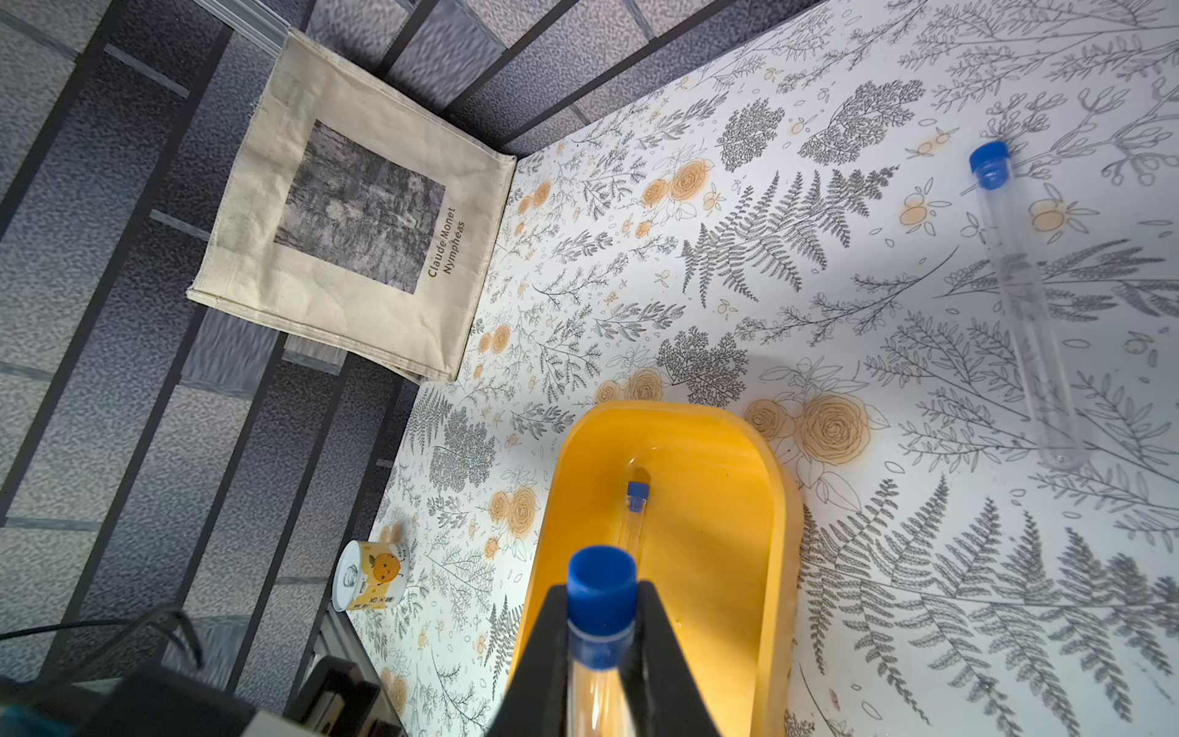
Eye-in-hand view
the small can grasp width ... 9 centimeters
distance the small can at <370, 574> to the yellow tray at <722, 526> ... 44 centimeters
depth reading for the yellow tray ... 27 centimeters
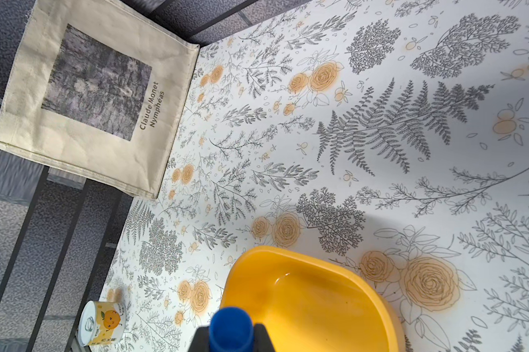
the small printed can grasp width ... 9 centimeters
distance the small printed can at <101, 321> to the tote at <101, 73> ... 45 centimeters
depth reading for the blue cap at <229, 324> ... 9 centimeters
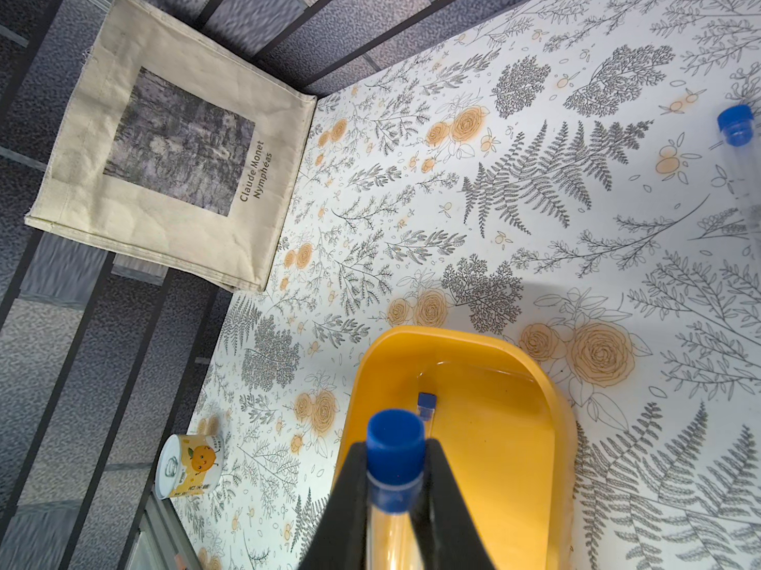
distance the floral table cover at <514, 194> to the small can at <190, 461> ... 52 centimeters
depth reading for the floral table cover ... 31 centimeters
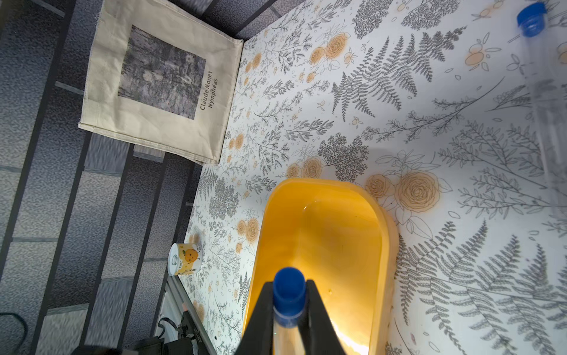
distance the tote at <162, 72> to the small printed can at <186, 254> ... 43 centimeters
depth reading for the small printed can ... 50 centimeters
